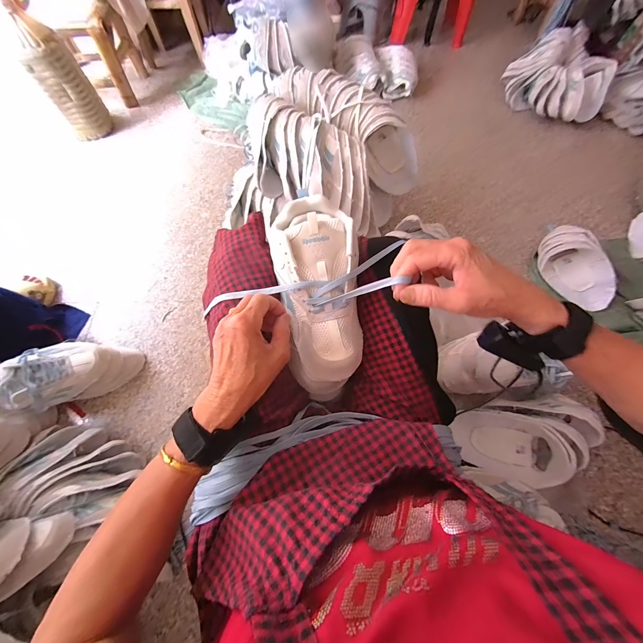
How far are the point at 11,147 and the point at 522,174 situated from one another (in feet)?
7.175

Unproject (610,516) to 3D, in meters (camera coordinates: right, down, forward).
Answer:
(0.677, 0.457, 0.638)

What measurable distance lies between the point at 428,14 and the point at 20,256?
2.127 m

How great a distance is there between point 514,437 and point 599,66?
155.0 centimetres

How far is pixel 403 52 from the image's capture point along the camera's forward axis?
121.3cm

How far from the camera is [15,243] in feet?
3.093

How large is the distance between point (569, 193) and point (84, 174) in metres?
1.909

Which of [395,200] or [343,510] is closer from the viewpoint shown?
[343,510]

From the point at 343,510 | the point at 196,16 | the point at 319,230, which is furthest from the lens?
the point at 196,16

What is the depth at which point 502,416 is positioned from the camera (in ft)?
2.096

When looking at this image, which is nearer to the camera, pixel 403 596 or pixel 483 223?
pixel 403 596

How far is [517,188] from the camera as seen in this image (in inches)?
43.00

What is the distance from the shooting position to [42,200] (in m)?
1.048

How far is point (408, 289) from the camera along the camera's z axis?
274 millimetres

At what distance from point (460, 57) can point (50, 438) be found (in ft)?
7.847

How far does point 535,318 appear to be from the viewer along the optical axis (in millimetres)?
256

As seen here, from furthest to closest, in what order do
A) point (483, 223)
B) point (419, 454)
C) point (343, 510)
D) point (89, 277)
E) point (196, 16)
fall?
point (196, 16), point (483, 223), point (89, 277), point (419, 454), point (343, 510)

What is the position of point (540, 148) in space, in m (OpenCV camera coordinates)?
(0.937, -0.741, 1.168)

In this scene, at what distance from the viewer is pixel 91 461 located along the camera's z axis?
60.5 cm

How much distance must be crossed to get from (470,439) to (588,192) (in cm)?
105.5

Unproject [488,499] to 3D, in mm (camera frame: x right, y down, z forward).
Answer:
(139, 148, 225)

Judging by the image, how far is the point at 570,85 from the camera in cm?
108.2
